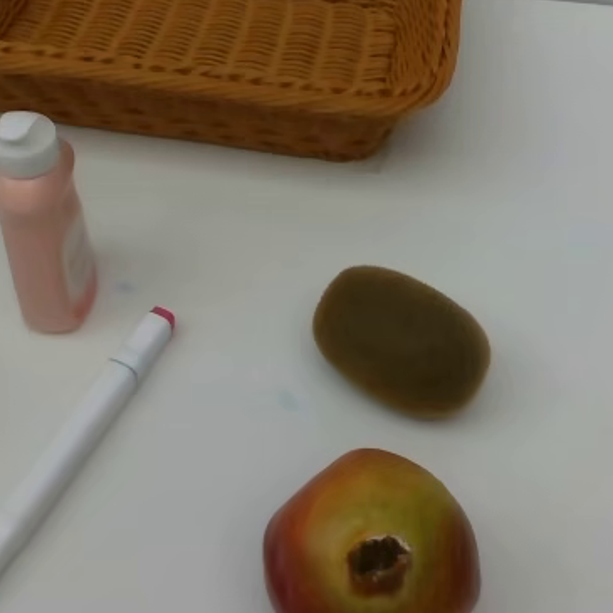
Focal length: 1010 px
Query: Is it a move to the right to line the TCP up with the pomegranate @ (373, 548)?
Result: yes
